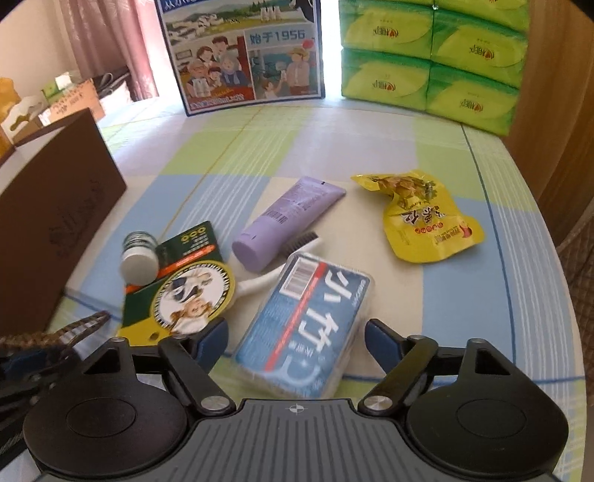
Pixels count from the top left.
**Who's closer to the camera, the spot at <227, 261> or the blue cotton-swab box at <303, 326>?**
Of the spot at <227, 261> and the blue cotton-swab box at <303, 326>, nearest the camera position is the blue cotton-swab box at <303, 326>.

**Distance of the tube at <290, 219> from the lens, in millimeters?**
Along the camera's viewing axis, the tube at <290, 219> is 201 millimeters out.

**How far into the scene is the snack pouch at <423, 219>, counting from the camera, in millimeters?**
The estimated depth of the snack pouch at <423, 219> from the camera is 202 millimeters.

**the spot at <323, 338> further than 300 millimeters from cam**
no

